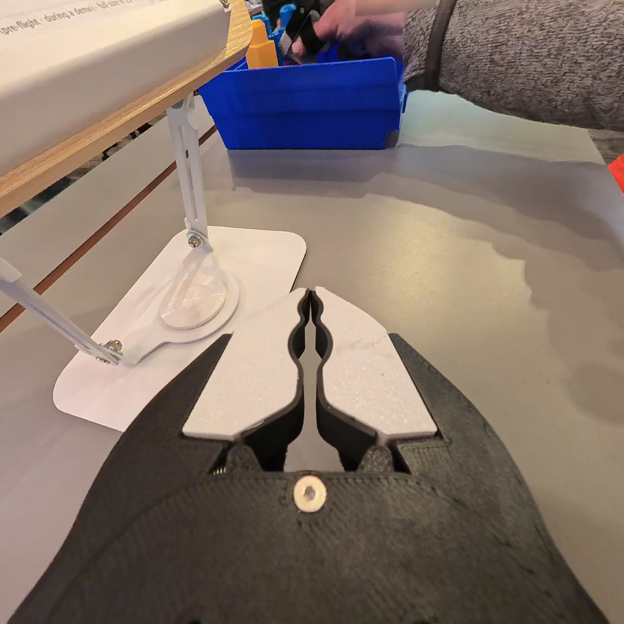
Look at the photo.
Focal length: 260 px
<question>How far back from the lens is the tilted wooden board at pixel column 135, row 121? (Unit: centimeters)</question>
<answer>about 12.2 centimeters</answer>
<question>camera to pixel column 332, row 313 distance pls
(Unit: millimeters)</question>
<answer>about 105 millimeters</answer>
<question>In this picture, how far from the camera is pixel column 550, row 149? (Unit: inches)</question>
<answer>about 13.0 inches</answer>
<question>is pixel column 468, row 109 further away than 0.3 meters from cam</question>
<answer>yes</answer>
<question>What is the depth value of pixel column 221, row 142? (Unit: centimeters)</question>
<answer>about 46.7 centimeters</answer>
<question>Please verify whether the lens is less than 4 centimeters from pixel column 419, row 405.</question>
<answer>no</answer>
